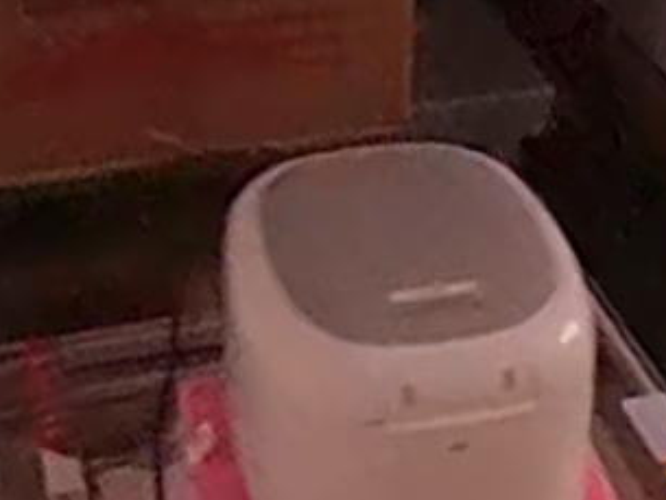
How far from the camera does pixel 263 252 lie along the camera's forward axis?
102.1cm

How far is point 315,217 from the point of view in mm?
1013

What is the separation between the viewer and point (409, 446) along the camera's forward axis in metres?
0.919

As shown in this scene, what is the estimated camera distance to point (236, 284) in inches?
40.81

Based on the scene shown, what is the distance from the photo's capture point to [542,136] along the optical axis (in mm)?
1913

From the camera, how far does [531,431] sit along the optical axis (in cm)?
93.6

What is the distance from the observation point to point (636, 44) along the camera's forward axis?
201.1cm

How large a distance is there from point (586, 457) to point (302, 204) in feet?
0.828

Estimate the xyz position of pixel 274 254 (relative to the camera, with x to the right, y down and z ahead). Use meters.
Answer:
(-0.040, 0.003, 1.017)

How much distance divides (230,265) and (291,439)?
128 millimetres

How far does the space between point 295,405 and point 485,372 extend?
0.438 ft

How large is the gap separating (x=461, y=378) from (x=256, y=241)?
195mm

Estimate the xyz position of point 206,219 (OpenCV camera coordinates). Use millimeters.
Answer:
(-78, -19, 942)

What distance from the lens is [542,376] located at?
0.915m

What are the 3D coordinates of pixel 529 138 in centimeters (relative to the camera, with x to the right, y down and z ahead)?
(24.9, -14.1, 188.5)

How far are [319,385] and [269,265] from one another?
0.138 metres

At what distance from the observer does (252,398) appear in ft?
3.338

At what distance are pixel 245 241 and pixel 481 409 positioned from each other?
0.209 m
